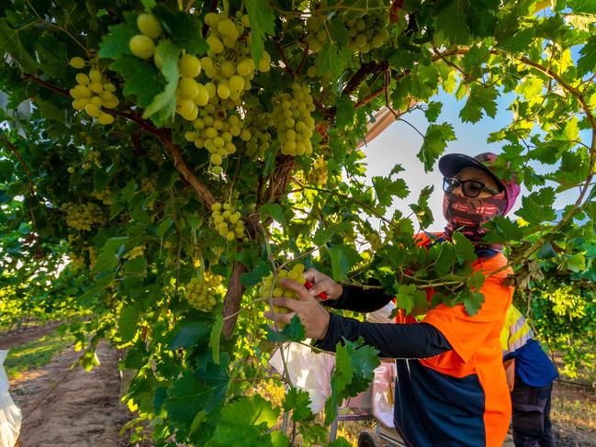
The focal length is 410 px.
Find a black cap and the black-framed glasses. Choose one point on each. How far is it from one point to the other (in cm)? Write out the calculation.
Black cap: at (467, 162), depth ≈ 124.7 cm
Black-framed glasses: at (466, 186), depth ≈ 121.2 cm
Gap across the image ≈ 8.0 cm
Depth gap = 124.7 - 121.2 = 3.5 cm
Distance = √(gap across the image² + depth gap²) = √(8.0² + 3.5²) = 8.7 cm
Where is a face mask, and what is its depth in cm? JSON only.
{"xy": [472, 216], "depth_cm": 118.7}
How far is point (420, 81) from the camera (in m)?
0.830
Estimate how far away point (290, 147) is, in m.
0.674
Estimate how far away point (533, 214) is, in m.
0.795
